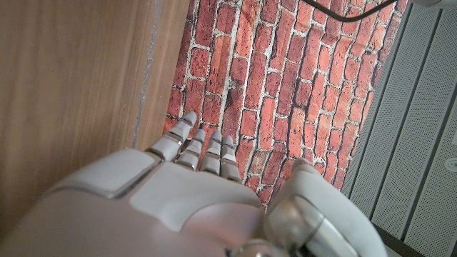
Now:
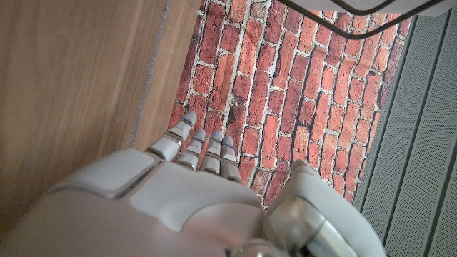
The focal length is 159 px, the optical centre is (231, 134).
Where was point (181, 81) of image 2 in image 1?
[178, 64]
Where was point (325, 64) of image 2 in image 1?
[322, 44]
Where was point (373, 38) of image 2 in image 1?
[370, 15]
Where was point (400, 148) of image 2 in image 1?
[391, 127]
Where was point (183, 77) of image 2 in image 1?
[179, 61]
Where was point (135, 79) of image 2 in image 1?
[137, 64]
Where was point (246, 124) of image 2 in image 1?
[244, 107]
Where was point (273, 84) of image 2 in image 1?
[269, 66]
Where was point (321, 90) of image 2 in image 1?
[317, 71]
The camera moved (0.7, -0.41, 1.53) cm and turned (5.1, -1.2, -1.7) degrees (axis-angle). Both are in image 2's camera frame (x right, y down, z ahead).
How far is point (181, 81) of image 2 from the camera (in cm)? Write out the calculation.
In image 1: (178, 64)
Lens distortion: small, but non-square pixels can throw off triangulation
Estimated depth ~ 51.2 cm
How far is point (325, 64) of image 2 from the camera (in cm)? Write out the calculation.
In image 1: (322, 44)
Lens distortion: small, but non-square pixels can throw off triangulation
Estimated depth ~ 61.4 cm
